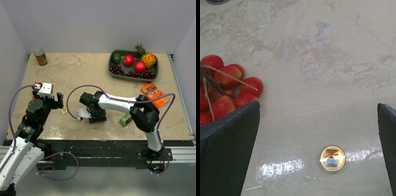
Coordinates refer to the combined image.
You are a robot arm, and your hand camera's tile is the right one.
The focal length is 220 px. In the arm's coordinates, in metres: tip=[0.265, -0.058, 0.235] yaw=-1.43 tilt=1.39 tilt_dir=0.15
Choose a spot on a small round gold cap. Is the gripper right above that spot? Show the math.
Small round gold cap: at (332, 158)
Where the gripper would land: (330, 162)
Offset right in the picture ~ 0.002 m
Offset up in the picture ~ 0.007 m
Picture right, in the arm's axes = (cos(yaw), sin(yaw)) = (cos(-1.43), sin(-1.43)) = (0.140, -0.990)
Picture up, in the arm's axes = (-sin(yaw), cos(yaw)) = (0.990, 0.140)
Move = offset right * picture right + offset up * picture up = 0.002 * (0.140, -0.990) + 0.007 * (0.990, 0.140) = (0.007, -0.001) m
New position = tip + move = (0.265, -0.058) + (0.007, -0.001) = (0.272, -0.059) m
Length of the move = sqrt(0.007**2 + (-0.001)**2) = 0.007 m
Lined up (within 0.02 m)? 0.007 < 0.02, so yes
